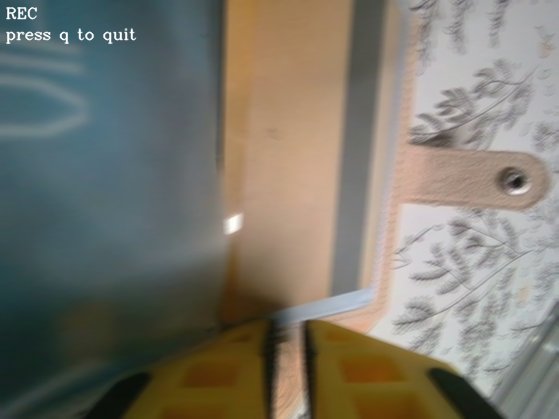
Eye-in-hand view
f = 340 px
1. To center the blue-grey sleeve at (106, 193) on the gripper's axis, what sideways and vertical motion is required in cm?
Left 3.8 cm, then up 4.5 cm
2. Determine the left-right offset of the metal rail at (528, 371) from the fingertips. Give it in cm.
Right 15.5 cm
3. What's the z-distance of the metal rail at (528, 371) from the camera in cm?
About 21.4 cm
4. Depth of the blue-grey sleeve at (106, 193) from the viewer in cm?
About 6.9 cm
